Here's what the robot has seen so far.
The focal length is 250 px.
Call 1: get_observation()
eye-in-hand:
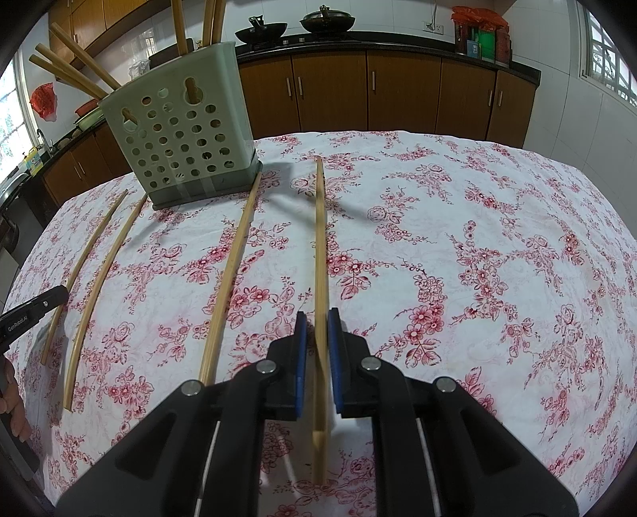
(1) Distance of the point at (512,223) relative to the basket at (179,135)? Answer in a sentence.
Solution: I get 312 mm.
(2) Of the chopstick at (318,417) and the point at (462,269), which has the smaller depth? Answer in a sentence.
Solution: The closer one is the chopstick at (318,417).
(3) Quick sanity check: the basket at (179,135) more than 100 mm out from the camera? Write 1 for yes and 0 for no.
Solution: 1
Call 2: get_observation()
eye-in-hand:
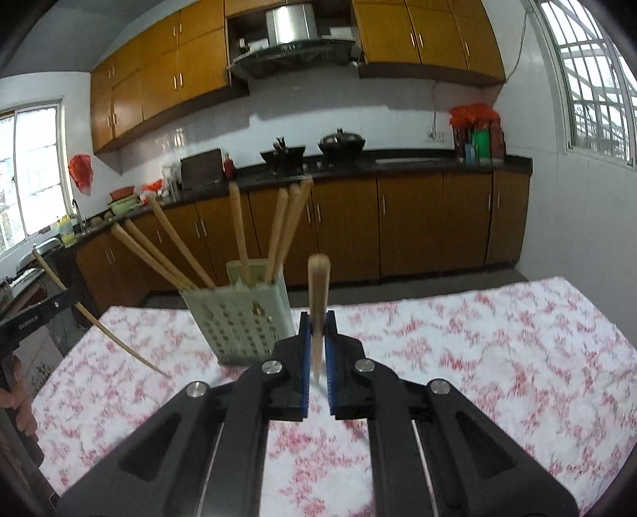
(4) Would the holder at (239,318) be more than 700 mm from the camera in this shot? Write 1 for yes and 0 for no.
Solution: 0
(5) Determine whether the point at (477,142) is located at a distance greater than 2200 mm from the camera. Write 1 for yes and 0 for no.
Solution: 0
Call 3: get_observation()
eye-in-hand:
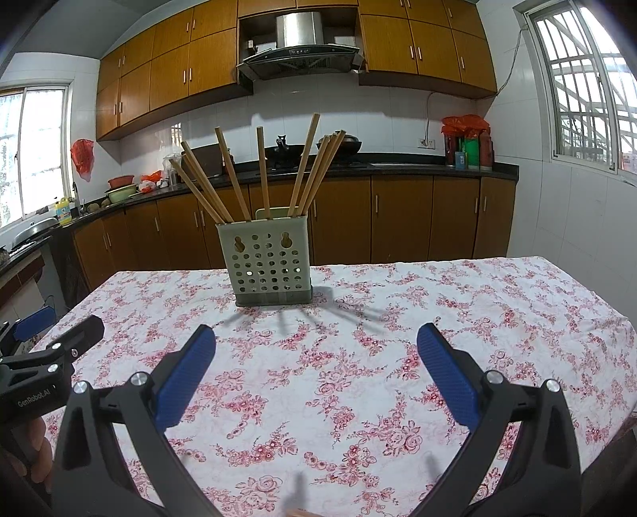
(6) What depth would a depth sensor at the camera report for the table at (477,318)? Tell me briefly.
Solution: 307 mm or so.
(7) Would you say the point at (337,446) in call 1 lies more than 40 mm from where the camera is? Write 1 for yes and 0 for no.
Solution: 1
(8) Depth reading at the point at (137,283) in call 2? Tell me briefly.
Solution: Around 1651 mm.
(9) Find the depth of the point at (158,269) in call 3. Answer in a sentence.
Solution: The camera is 1713 mm from the point at (158,269) in call 3.
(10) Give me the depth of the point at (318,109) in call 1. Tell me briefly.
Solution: Around 1149 mm.
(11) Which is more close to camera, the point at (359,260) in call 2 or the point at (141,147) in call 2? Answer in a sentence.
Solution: The closer one is the point at (359,260) in call 2.
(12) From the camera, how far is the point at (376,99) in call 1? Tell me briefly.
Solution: Approximately 1087 mm.
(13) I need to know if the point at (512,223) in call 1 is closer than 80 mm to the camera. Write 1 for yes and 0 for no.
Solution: 0
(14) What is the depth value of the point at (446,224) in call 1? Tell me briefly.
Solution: 176 mm.
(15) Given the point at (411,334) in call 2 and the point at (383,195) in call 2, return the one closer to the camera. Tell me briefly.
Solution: The point at (411,334) in call 2, I think.
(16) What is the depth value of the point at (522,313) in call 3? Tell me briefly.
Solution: Looks like 291 mm.
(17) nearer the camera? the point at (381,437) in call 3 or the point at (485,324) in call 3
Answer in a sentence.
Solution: The point at (381,437) in call 3 is nearer.
